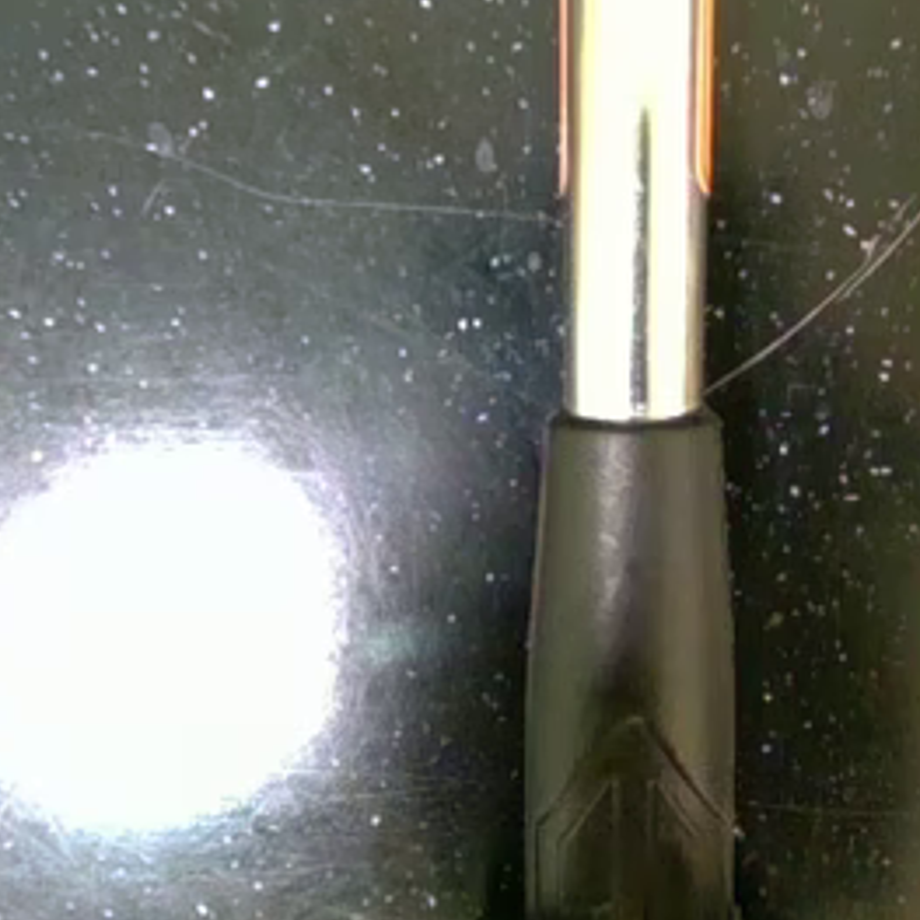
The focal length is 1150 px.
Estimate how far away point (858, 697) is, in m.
0.095
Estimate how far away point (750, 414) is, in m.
0.090
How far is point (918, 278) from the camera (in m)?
0.088
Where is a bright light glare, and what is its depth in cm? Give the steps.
Pixel: (152, 582)
Opposite edges: (142, 447), (164, 828)
Size in the image = sqrt((164 - 142)**2 + (828 - 447)**2) = 382 px
True size ~ 3.1 cm
Depth = focal length * true size / size in the image = 1150 * 3.1 / 382 = 9.3 cm
